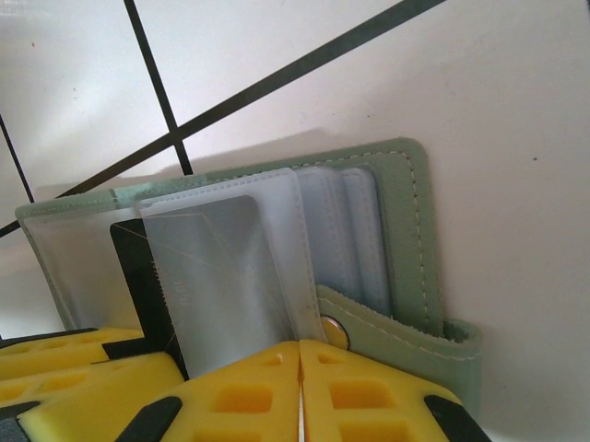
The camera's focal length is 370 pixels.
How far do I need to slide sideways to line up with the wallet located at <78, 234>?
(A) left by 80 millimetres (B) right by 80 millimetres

A

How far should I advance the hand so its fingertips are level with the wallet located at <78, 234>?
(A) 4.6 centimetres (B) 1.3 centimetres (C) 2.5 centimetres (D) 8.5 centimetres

A

